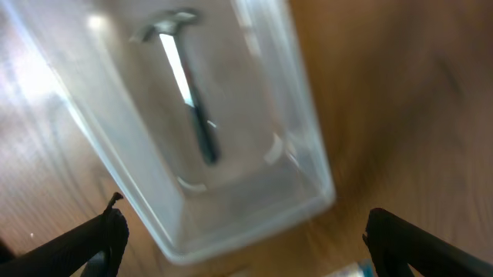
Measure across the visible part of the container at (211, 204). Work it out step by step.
Actual size ≈ 28.0 cm
Opposite edges: (86, 134), (305, 79)
Size in pixels = √((305 - 86)² + (134 - 79)²) = 226 px
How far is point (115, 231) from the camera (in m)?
0.09
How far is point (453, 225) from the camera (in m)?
0.45
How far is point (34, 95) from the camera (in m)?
0.28
